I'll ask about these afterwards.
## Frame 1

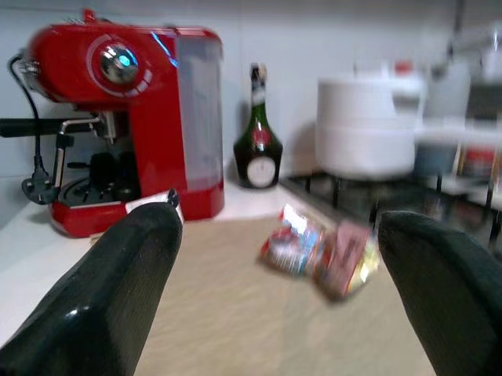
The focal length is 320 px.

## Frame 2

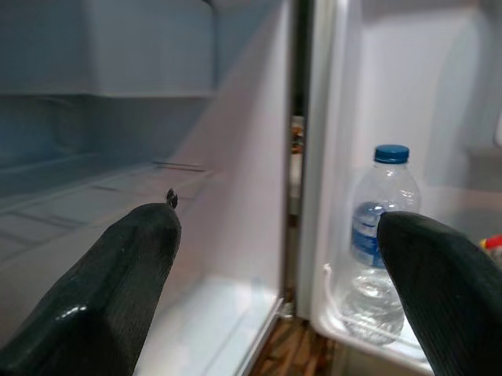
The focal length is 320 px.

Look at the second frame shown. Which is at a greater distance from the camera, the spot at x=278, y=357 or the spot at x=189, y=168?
The spot at x=189, y=168.

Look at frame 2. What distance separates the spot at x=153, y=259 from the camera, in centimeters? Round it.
8 cm.

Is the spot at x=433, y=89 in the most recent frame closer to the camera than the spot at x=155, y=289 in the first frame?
No.

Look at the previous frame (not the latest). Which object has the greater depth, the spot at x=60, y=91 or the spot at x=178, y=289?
The spot at x=60, y=91.

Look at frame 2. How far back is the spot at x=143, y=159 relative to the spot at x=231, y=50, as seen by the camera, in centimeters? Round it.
10 cm.

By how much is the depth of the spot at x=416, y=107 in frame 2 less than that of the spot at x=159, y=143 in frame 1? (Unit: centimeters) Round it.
12 cm.

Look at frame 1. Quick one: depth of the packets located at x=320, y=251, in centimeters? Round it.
33 cm.

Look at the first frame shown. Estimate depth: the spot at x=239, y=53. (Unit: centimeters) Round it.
66 cm.

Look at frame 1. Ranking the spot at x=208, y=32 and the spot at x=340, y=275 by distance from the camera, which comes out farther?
The spot at x=208, y=32.

